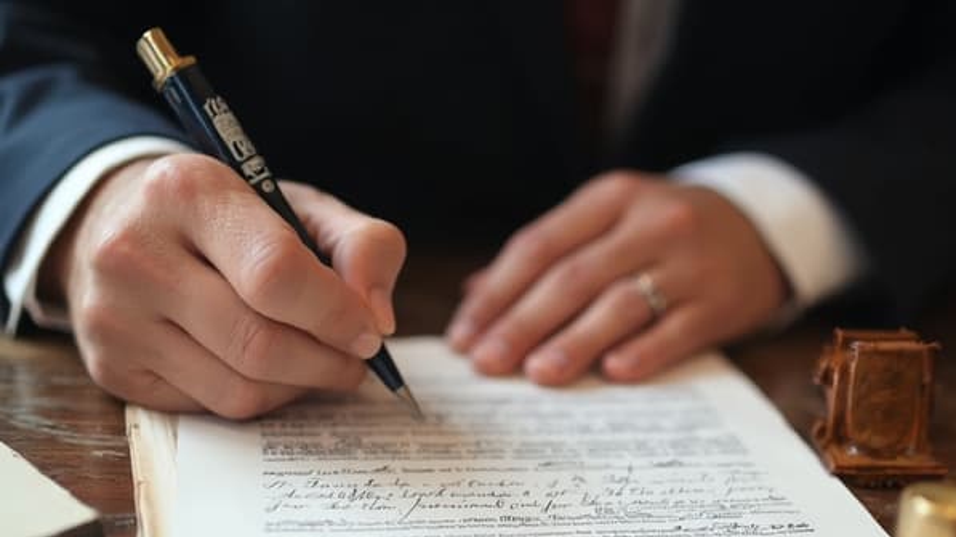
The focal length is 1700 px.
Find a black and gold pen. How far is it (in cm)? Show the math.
Pixel: (237, 156)
Edge pixels: (148, 31), (420, 419)
Size in pixels = √((420 - 148)² + (419 - 31)²) = 474 px
Physical size ≈ 13.4 cm
Distance from the camera = focal length · physical size / size in pixels = 1700 · 13.4 / 474 = 48.1 cm
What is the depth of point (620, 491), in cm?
46.5
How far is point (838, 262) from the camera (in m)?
0.639
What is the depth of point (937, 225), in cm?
65.5
